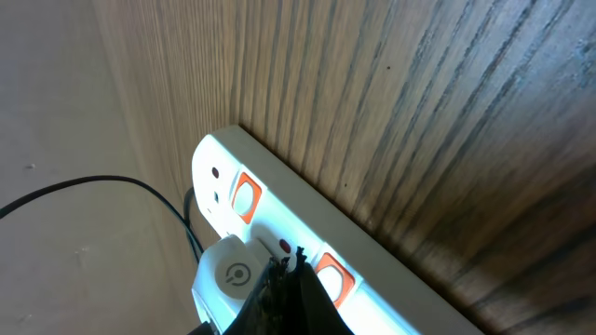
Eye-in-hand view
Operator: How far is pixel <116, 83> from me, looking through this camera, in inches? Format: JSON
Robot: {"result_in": 14.2}
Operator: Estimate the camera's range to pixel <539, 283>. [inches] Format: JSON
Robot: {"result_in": 3.2}
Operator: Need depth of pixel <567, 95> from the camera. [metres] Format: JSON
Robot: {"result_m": 0.062}
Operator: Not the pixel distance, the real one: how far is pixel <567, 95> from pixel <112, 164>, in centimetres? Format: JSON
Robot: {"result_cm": 48.7}
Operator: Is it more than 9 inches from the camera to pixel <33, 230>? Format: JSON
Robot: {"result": true}
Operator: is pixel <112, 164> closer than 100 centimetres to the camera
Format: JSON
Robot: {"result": true}
